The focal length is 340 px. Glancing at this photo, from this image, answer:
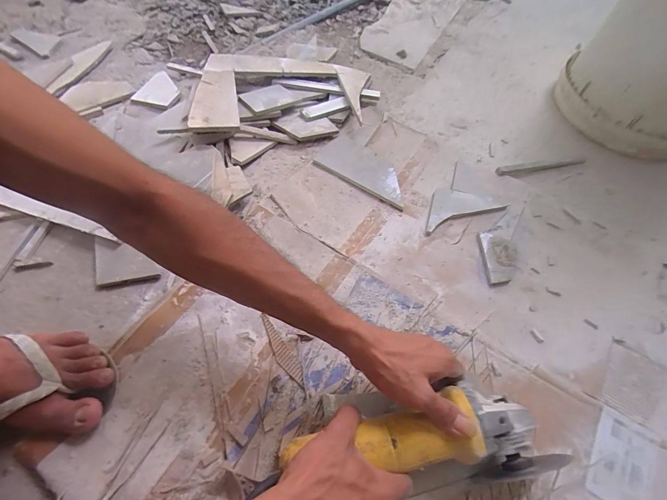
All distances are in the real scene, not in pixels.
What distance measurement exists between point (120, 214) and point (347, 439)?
27.7 centimetres

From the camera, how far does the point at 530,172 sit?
65.3cm

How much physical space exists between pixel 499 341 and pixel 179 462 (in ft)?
1.378

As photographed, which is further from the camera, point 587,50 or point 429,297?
point 587,50

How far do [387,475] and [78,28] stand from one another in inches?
45.78

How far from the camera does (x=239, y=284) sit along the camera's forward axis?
328 mm

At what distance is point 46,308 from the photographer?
47.5cm

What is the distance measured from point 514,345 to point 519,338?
0.017 m

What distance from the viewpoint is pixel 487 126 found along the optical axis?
0.723m

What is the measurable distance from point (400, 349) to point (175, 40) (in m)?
0.949

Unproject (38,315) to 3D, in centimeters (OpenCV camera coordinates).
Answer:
(-40.2, 9.0, 46.9)

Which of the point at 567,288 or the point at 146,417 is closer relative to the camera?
the point at 146,417

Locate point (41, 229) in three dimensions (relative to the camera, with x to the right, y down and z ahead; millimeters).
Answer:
(-454, -32, 536)

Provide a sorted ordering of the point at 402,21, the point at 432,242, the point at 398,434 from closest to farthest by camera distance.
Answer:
1. the point at 398,434
2. the point at 432,242
3. the point at 402,21

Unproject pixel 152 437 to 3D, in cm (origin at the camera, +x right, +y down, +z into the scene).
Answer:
(-20.4, 21.1, 38.8)

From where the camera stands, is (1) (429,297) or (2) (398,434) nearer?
(2) (398,434)

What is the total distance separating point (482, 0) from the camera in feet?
3.432

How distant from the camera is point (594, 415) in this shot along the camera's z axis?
424 millimetres

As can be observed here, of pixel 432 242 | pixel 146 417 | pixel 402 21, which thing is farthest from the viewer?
pixel 402 21

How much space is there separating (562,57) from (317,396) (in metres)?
0.929

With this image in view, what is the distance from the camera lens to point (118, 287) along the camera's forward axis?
1.617 ft

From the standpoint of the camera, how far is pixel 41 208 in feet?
1.711

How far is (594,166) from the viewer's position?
0.673 m
